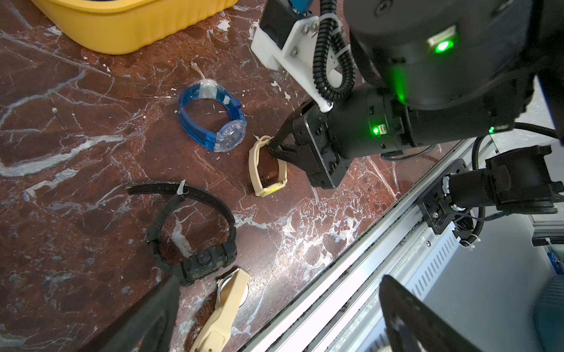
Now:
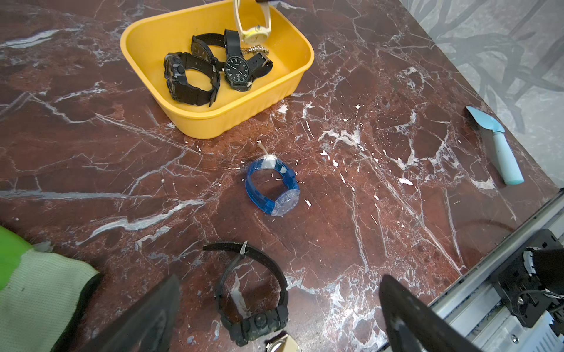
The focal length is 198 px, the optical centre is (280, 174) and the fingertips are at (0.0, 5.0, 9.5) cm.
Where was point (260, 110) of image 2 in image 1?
[192, 21]
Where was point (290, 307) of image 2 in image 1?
[239, 243]
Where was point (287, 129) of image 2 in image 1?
[230, 51]
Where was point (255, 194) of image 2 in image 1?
[194, 129]
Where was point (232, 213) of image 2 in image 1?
[165, 151]
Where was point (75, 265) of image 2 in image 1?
out of view
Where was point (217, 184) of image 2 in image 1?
[140, 116]
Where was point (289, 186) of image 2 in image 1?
[234, 117]
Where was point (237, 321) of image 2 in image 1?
[178, 262]
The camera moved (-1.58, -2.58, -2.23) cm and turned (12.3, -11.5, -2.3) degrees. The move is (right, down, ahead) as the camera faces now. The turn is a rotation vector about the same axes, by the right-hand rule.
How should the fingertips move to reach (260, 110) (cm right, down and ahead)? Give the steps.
In image 1: (192, 21)
Lens distortion: small, but non-square pixels can throw off triangulation
Estimated depth ≈ 30.6 cm
Right of the camera ≈ -3.2 cm
Down from the camera ≈ -9.4 cm
From the fingertips = (right, down, depth) − fingertips = (-3.2, -9.4, 30.6) − (0.0, 5.0, 9.5) = (-3.2, -14.4, 21.1) cm
Is that point where the fingertips would close? no
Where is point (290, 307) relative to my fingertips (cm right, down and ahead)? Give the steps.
In image 1: (239, 243)
Lens distortion: small, but non-square pixels can throw off triangulation
Estimated depth ≈ 22.7 cm
Right of the camera ≈ 1.1 cm
Down from the camera ≈ 14.3 cm
From the fingertips = (right, down, depth) − fingertips = (1.1, 14.3, 22.7) − (0.0, 5.0, 9.5) = (1.1, 9.3, 13.2) cm
Is that point where the fingertips would close? no
